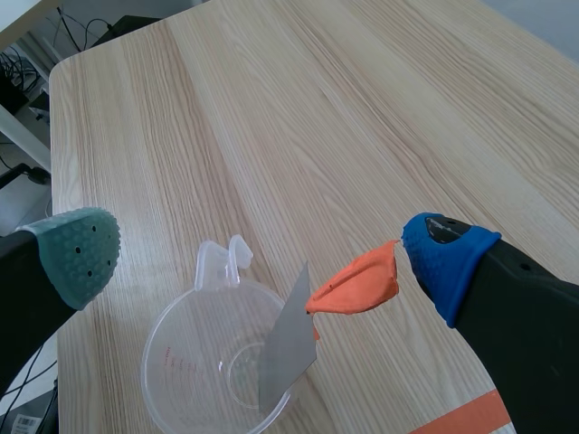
Is the gap between the camera and point <333, 98> smaller than 580 millimetres? Answer in JSON.
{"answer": true}
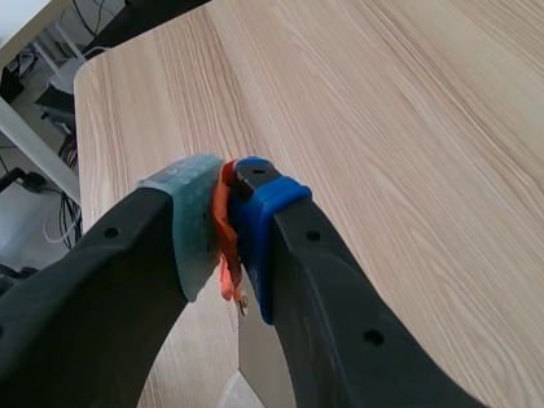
Is the gap between the camera and point <295, 266> smaller than 40 millimetres? Answer in JSON.
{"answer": false}
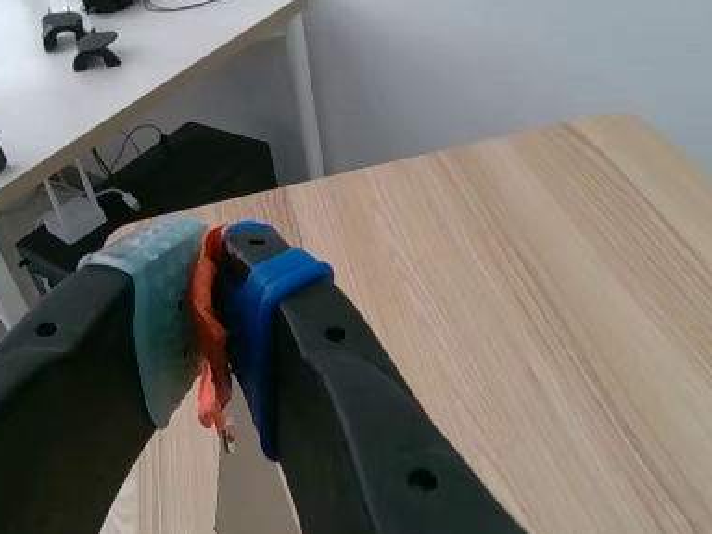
Is the gap between the camera and point <262, 245> smaller than 200 millimetres? Answer in JSON.
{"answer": true}
